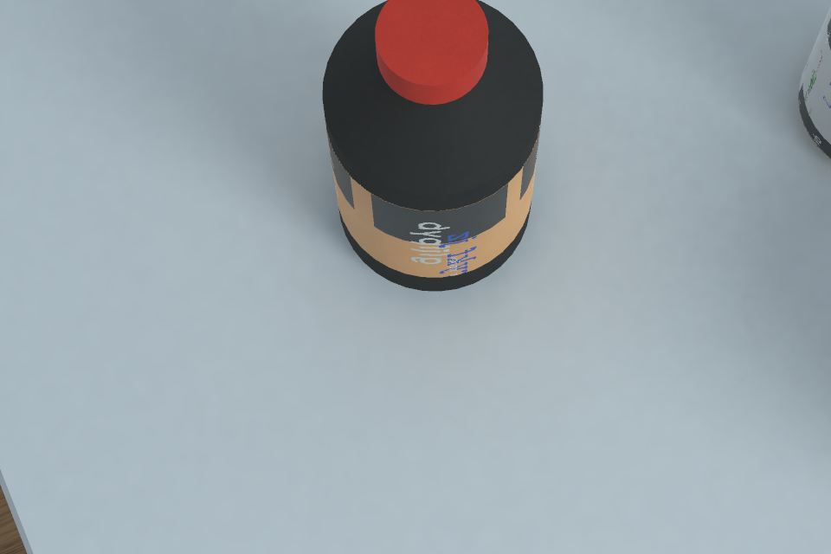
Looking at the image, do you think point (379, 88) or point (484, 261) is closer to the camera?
point (379, 88)

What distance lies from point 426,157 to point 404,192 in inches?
0.54

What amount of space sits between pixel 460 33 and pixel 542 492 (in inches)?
6.45

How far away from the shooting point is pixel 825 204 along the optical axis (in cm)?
65.5

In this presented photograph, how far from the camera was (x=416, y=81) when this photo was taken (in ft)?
1.738

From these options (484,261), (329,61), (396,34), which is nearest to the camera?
(396,34)

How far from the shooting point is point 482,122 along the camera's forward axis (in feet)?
1.813

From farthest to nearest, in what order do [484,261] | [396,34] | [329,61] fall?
1. [484,261]
2. [329,61]
3. [396,34]

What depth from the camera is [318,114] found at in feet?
2.190

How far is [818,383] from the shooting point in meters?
0.637

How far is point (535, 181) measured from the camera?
25.96 inches

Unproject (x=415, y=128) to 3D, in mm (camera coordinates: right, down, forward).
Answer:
(0, -40, 550)

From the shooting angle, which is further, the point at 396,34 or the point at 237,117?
the point at 237,117

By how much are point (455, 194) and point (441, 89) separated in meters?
0.041

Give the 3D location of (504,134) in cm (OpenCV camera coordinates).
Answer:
(2.5, -3.9, 55.9)

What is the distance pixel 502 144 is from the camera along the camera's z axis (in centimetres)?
56.0

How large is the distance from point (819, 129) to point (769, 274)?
49 millimetres

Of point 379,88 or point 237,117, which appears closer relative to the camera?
point 379,88

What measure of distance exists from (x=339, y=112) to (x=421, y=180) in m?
0.030

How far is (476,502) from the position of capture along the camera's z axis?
0.628 meters

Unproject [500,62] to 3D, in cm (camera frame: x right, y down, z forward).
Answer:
(2.3, -5.9, 55.5)

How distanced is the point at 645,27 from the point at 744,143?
0.052 metres

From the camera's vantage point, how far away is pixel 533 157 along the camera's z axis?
590 mm
